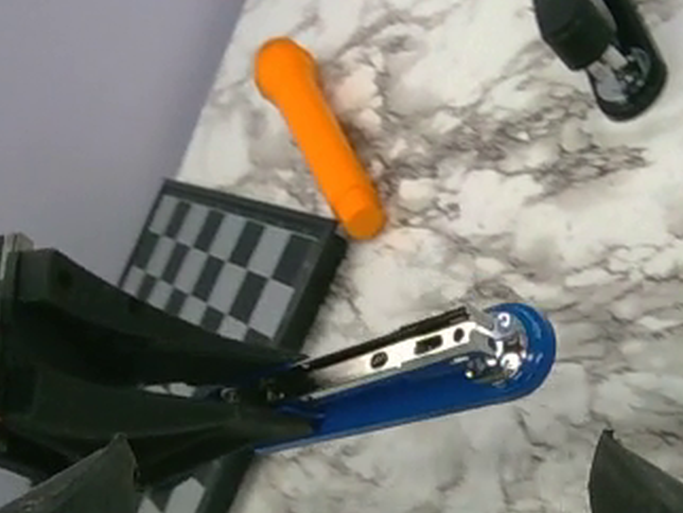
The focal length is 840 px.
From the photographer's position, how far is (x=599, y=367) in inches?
14.29

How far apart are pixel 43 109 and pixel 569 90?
533mm

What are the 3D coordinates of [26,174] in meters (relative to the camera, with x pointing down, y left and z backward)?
(-0.073, 0.288, -0.797)

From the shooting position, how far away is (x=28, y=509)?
113 mm

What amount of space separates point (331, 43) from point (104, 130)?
0.876 ft

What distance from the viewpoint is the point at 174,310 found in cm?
67.7

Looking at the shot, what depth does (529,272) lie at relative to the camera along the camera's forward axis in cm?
42.2

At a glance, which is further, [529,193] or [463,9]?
[463,9]

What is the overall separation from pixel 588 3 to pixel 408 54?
23.1cm

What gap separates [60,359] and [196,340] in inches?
2.10

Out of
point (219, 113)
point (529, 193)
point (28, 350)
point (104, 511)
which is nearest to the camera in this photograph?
point (104, 511)

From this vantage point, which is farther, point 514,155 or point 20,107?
point 20,107

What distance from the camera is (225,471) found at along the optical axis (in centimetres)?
53.6

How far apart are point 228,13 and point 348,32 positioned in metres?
0.27

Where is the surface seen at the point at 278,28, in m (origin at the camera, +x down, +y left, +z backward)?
(-0.206, 0.056, -0.794)

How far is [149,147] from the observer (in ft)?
2.84

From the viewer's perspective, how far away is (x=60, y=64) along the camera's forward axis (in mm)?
817

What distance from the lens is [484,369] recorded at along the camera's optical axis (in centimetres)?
29.8

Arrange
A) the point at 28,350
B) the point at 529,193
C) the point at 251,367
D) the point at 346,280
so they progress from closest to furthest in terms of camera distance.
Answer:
1. the point at 28,350
2. the point at 251,367
3. the point at 529,193
4. the point at 346,280

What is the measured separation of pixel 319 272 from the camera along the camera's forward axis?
1.795 ft

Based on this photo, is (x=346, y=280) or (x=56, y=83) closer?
(x=346, y=280)

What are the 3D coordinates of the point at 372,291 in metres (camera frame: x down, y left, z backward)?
(0.022, -0.019, -0.519)

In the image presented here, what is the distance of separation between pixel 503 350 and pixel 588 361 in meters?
0.09
